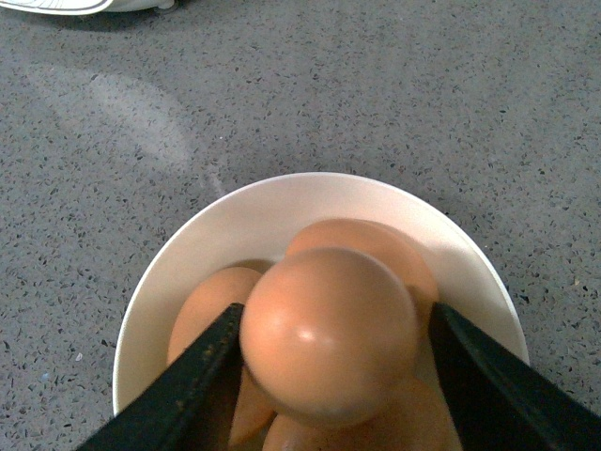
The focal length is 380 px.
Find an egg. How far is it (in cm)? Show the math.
Pixel: (329, 329)
Opposite edges: (329, 248), (329, 425)
Size in the image = 425 - 248 = 177 px
True size ≈ 3.9 cm
Depth = focal length * true size / size in the image = 380 * 3.9 / 177 = 8.4 cm
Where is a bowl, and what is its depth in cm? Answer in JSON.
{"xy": [245, 229], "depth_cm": 13.9}
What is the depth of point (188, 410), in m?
0.06
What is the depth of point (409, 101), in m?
0.21
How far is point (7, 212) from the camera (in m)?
0.20
